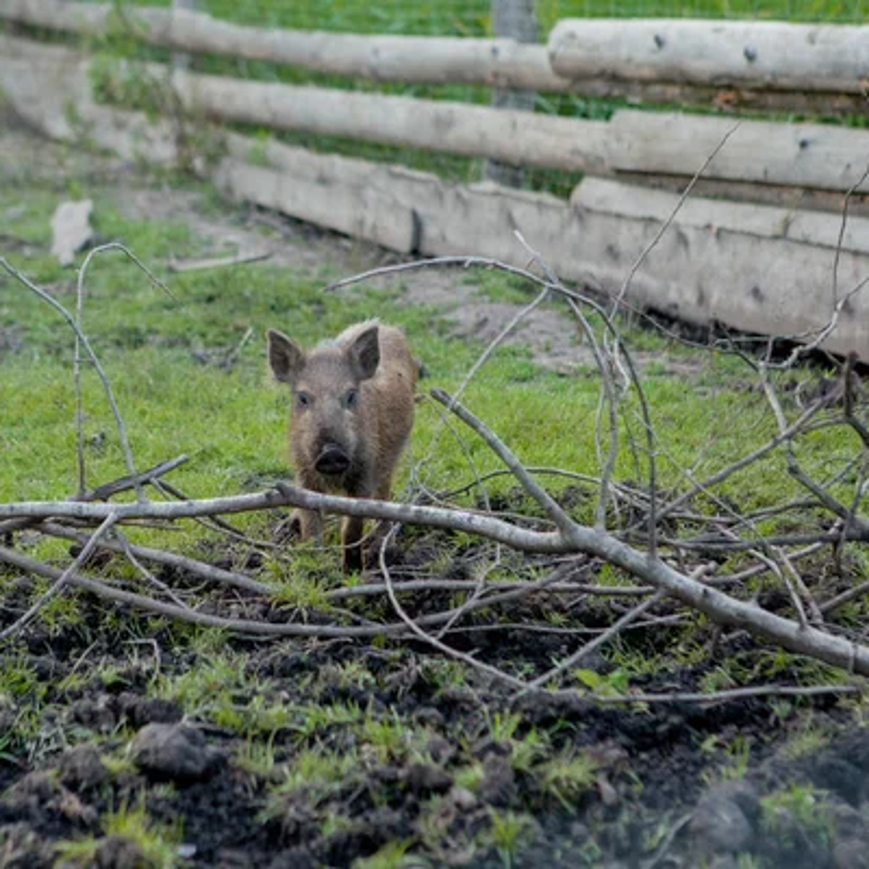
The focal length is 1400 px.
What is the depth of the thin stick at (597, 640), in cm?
376.4
